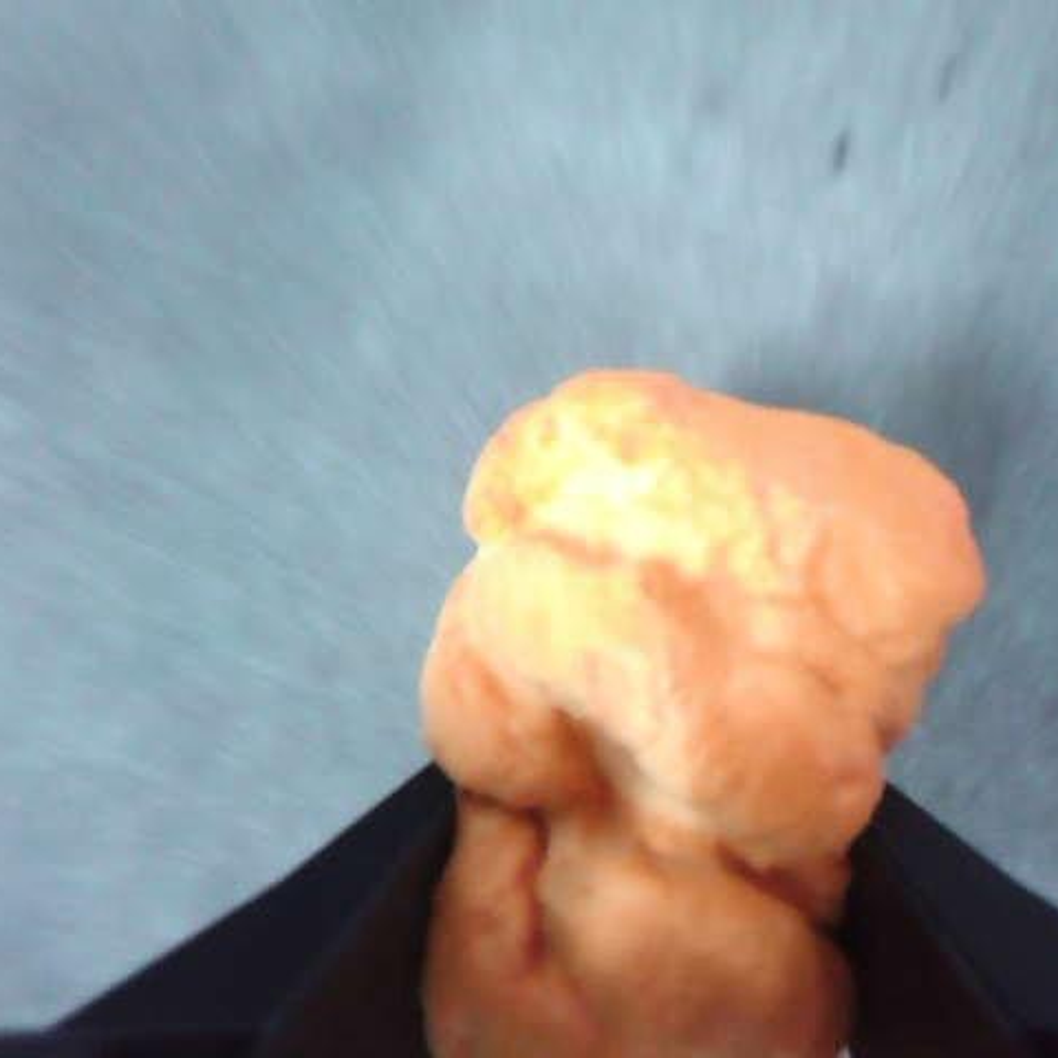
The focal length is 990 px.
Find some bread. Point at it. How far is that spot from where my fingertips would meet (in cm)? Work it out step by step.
Where the fingertips would meet: at (646, 764), depth ≈ 12.3 cm
Bread: at (702, 611), depth ≈ 8.8 cm
Forward = object depth - fingertip depth = 8.8 - 12.3 = -3.5 cm
Right of the fingertips ≈ 0.5 cm
Down from the fingertips ≈ -2.2 cm
Total distance = sqrt(forward^2 + right^2 + down^2) = sqrt((-3.5)^2 + 0.5^2 + (-2.2)^2) = 4.2 cm
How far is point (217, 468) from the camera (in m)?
0.183
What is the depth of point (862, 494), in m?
0.094
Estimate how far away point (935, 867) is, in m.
0.087
